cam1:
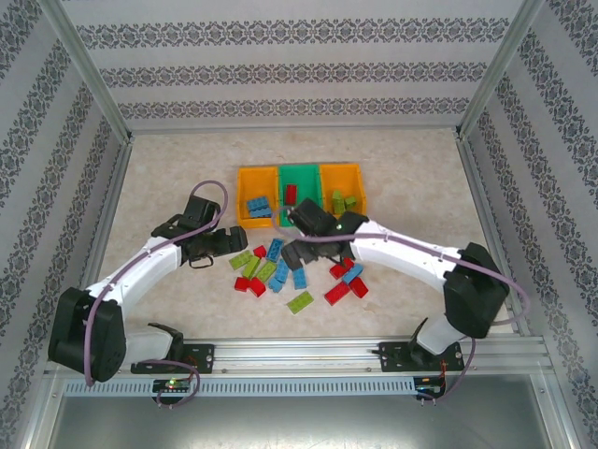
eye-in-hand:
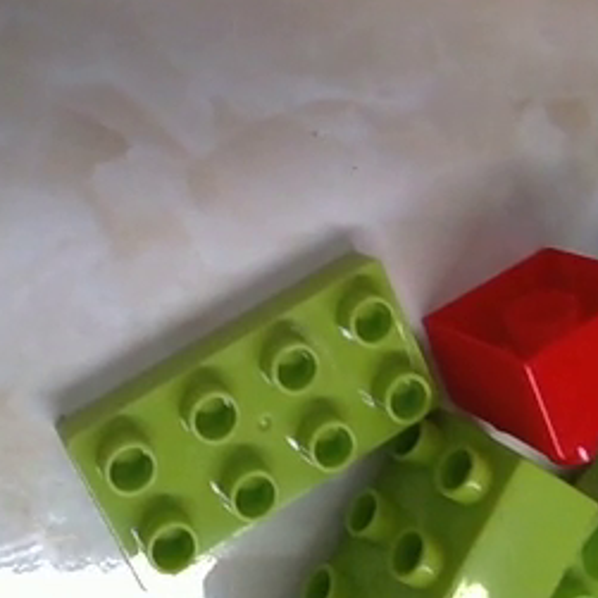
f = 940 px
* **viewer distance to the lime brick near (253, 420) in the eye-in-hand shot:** 162 millimetres
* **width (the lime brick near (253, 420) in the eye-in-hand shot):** 32 millimetres
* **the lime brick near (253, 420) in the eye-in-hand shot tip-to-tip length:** 63 millimetres
